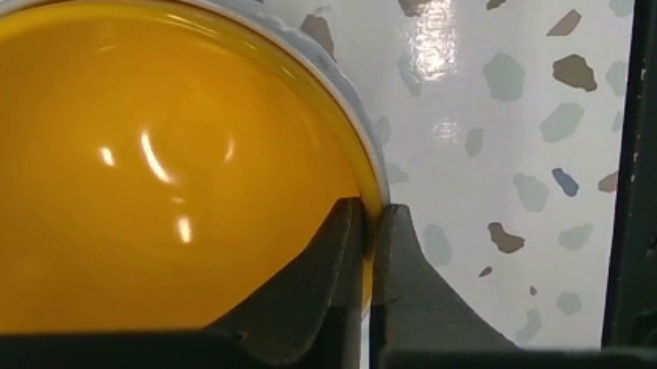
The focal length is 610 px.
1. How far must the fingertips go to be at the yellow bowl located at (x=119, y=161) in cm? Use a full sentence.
Right now, the yellow bowl is 6.8 cm from the gripper tips.
